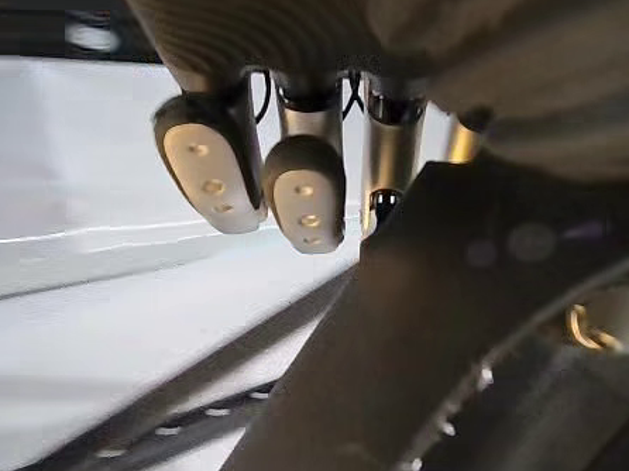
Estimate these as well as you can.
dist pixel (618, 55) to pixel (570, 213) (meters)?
0.022 m.
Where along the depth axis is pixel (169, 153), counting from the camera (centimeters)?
10.2 cm.
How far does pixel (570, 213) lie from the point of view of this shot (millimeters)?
62 mm.
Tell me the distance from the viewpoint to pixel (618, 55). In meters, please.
0.049 m.
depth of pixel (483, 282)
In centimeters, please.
6.6 cm.
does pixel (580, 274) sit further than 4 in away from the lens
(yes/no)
No.
